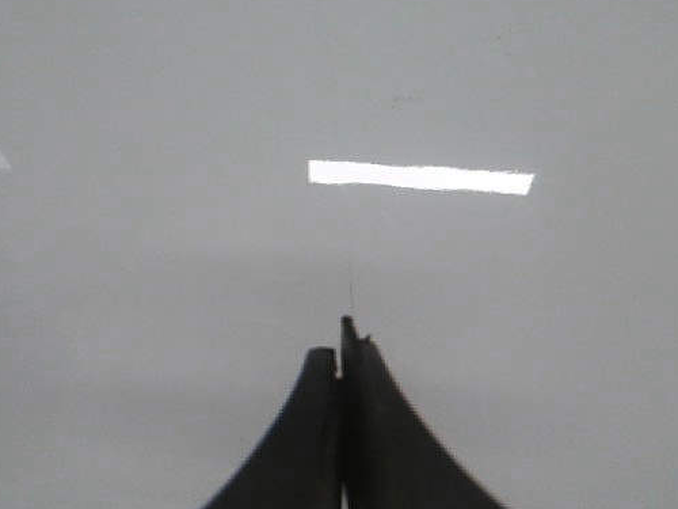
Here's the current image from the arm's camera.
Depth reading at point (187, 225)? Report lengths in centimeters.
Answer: 32.0 cm
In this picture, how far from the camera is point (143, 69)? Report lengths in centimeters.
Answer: 31.7 cm
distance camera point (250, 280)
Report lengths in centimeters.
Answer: 32.1 cm
